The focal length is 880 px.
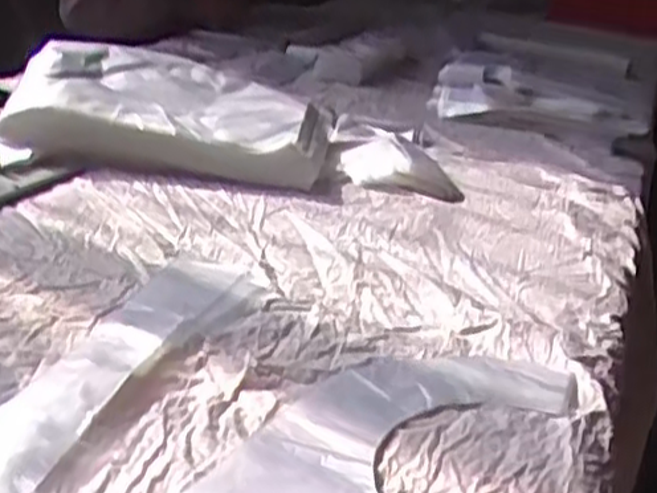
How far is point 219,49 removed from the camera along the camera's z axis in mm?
1676

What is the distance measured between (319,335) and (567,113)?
0.811 metres

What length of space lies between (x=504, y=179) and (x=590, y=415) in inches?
20.98

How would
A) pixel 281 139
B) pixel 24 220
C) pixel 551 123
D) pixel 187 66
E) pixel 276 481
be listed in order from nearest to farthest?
pixel 276 481 → pixel 24 220 → pixel 281 139 → pixel 187 66 → pixel 551 123

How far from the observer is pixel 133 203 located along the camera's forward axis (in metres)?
0.925

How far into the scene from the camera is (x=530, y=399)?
63.3cm

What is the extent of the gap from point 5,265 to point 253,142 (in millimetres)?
346

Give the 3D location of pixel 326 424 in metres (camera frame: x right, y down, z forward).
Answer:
(-0.001, 0.117, 0.581)

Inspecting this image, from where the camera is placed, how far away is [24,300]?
27.71 inches

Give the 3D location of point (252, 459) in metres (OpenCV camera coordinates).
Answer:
(-0.047, 0.131, 0.542)

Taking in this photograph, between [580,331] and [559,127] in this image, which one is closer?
[580,331]

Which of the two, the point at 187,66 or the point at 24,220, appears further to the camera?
the point at 187,66

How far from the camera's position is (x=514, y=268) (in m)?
0.869

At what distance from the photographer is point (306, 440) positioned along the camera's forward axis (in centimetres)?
56.3

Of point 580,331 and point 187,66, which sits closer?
point 580,331

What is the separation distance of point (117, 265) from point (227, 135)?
11.95 inches

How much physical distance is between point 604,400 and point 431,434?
0.149 m

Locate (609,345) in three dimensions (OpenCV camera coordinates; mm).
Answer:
(236, 83, 743)

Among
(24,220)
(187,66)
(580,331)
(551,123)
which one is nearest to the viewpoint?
(580,331)

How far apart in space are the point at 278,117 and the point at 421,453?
0.598 meters

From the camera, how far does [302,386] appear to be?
62.6cm

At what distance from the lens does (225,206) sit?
93.8 cm

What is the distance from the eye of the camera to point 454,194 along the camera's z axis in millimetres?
1058
